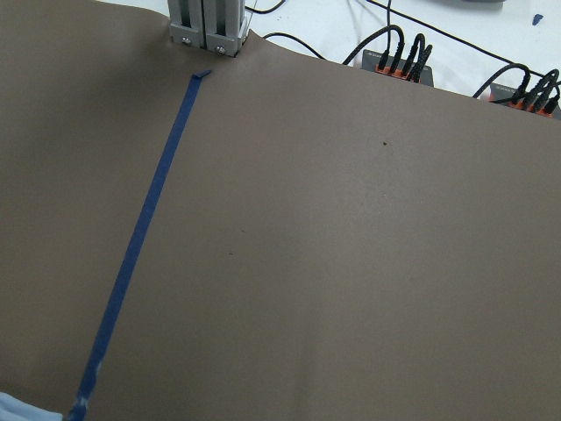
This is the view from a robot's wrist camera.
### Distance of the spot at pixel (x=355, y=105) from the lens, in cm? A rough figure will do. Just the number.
39

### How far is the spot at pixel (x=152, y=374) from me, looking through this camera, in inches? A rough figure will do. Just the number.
11

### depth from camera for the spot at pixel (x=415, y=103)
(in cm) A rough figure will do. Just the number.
40

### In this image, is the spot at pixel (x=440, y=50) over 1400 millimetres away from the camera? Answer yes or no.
no

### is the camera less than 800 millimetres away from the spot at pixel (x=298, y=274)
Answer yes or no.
yes

